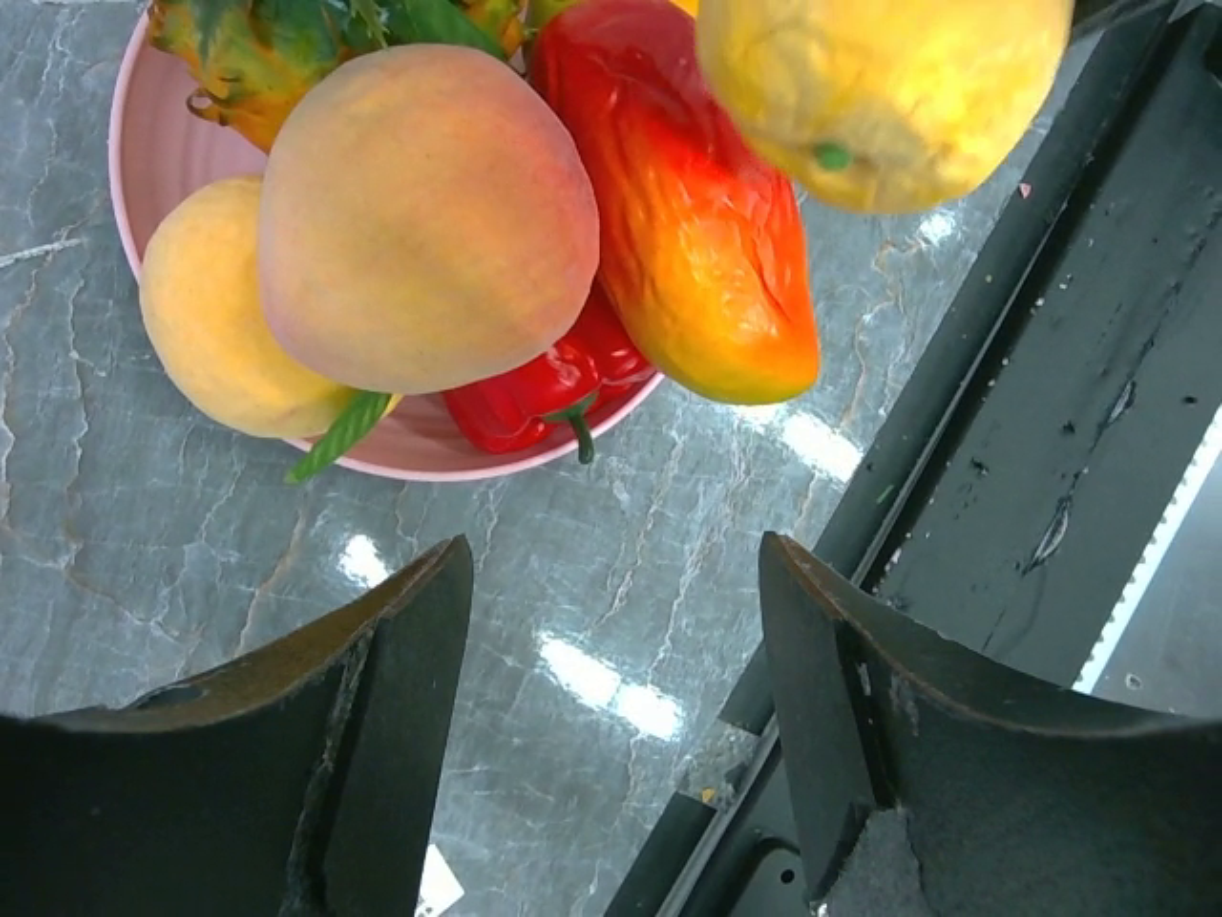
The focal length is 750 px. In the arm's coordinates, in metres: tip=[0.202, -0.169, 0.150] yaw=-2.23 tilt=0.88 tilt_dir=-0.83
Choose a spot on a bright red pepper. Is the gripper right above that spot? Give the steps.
Bright red pepper: at (506, 411)
Spot straight below the gripper: (546, 502)
Error right in the picture ≈ -0.017 m
Error up in the picture ≈ 0.032 m
Picture right, in the arm's axes = (cos(yaw), sin(yaw)) = (cos(-2.23), sin(-2.23)) = (-0.612, -0.790)
Picture up, in the arm's axes = (-sin(yaw), cos(yaw)) = (0.790, -0.612)
Move = error right × picture right + error up × picture up = -0.017 × (-0.612, -0.790) + 0.032 × (0.790, -0.612) = (0.036, -0.006) m
Goal = tip + move = (0.202, -0.169) + (0.036, -0.006) = (0.238, -0.175) m
Length of the move = √(0.036² + (-0.006)²) = 0.036 m
Lined up (within 0.02 m)? 0.036 ≥ 0.02, so no
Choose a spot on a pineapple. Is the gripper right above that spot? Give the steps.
Pineapple: at (256, 56)
Spot straight below the gripper: (546, 502)
Error right in the picture ≈ -0.077 m
Error up in the picture ≈ 0.114 m
Picture right, in the arm's axes = (cos(yaw), sin(yaw)) = (cos(-2.23), sin(-2.23)) = (-0.612, -0.790)
Picture up, in the arm's axes = (-sin(yaw), cos(yaw)) = (0.790, -0.612)
Move = error right × picture right + error up × picture up = -0.077 × (-0.612, -0.790) + 0.114 × (0.790, -0.612) = (0.137, -0.009) m
Goal = tip + move = (0.202, -0.169) + (0.137, -0.009) = (0.339, -0.178) m
Length of the move = √(0.137² + (-0.009)²) = 0.137 m
Lined up (within 0.02 m)? 0.137 ≥ 0.02, so no
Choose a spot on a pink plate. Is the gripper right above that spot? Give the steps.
Pink plate: at (167, 153)
Spot straight below the gripper: (546, 502)
Error right in the picture ≈ -0.124 m
Error up in the picture ≈ 0.118 m
Picture right, in the arm's axes = (cos(yaw), sin(yaw)) = (cos(-2.23), sin(-2.23)) = (-0.612, -0.790)
Picture up, in the arm's axes = (-sin(yaw), cos(yaw)) = (0.790, -0.612)
Move = error right × picture right + error up × picture up = -0.124 × (-0.612, -0.790) + 0.118 × (0.790, -0.612) = (0.169, 0.026) m
Goal = tip + move = (0.202, -0.169) + (0.169, 0.026) = (0.371, -0.143) m
Length of the move = √(0.169² + 0.026²) = 0.171 m
Lined up (within 0.02 m)? 0.171 ≥ 0.02, so no
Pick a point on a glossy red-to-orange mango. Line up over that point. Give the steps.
Glossy red-to-orange mango: at (701, 268)
Spot straight below the gripper: (546, 502)
Error right in the picture ≈ 0.027 m
Error up in the picture ≈ 0.065 m
Picture right, in the arm's axes = (cos(yaw), sin(yaw)) = (cos(-2.23), sin(-2.23)) = (-0.612, -0.790)
Picture up, in the arm's axes = (-sin(yaw), cos(yaw)) = (0.790, -0.612)
Move = error right × picture right + error up × picture up = 0.027 × (-0.612, -0.790) + 0.065 × (0.790, -0.612) = (0.035, -0.061) m
Goal = tip + move = (0.202, -0.169) + (0.035, -0.061) = (0.237, -0.230) m
Length of the move = √(0.035² + (-0.061)²) = 0.070 m
Lined up already (within 0.02 m)? 0.070 ≥ 0.02, so no
